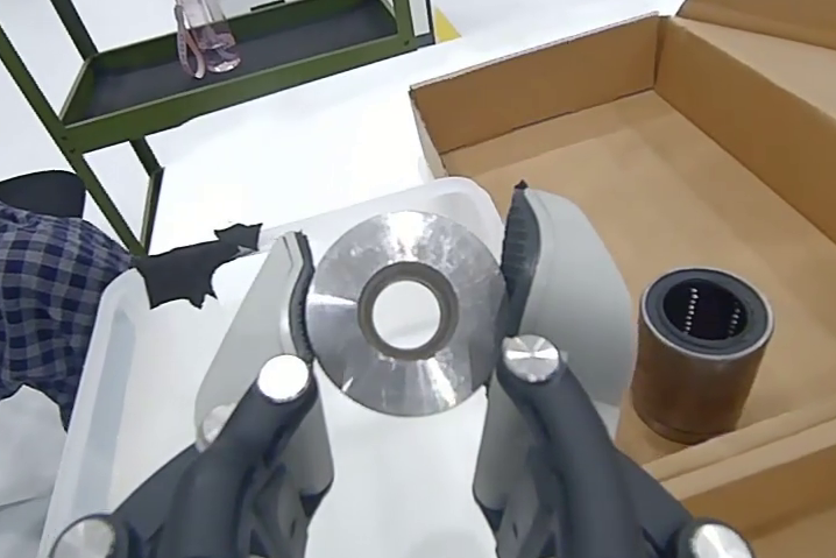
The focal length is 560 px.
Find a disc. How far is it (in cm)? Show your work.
Location: (353, 279)
Opposite edges: (390, 415), (416, 211)
Span in pixels = sqrt((416 - 390)^2 + (415 - 211)^2) = 206 px
Real span: about 4.2 cm
Distance = focal length * real span / span in pixels = 560 * 4.2 / 206 = 11.4 cm
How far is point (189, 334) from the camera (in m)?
0.306
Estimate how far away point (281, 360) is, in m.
0.091
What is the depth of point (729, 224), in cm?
34.3
